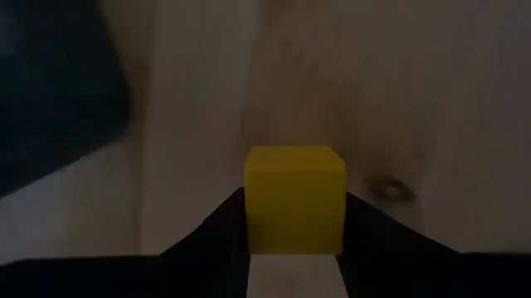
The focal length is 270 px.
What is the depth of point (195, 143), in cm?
13.9
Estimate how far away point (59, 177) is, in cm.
15.6
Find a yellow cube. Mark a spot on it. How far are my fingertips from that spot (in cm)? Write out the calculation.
Where the fingertips would meet: pixel (292, 198), depth ~ 11.0 cm
Yellow cube: pixel (296, 199), depth ~ 8.1 cm
Forward = object depth - fingertip depth = 8.1 - 11.0 = -2.9 cm
Right of the fingertips ~ -0.1 cm
Down from the fingertips ~ -0.5 cm
Straight-line distance = sqrt(forward**2 + right**2 + down**2) = sqrt((-2.9)**2 + (-0.1)**2 + (-0.5)**2) = 2.9 cm
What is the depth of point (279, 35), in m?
0.12
